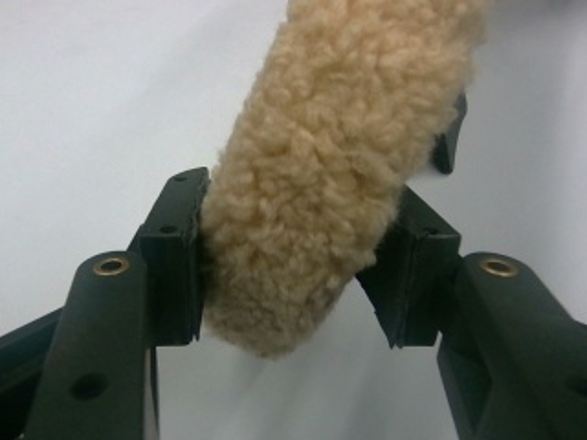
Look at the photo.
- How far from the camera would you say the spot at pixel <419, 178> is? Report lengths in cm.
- 19.8 cm
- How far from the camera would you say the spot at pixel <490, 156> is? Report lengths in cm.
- 20.5 cm
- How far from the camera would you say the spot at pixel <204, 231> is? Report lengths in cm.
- 8.7 cm
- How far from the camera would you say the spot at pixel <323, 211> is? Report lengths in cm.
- 8.0 cm
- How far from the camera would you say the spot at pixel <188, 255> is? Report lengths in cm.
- 8.0 cm
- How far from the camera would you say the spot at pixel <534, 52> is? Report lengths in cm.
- 25.9 cm
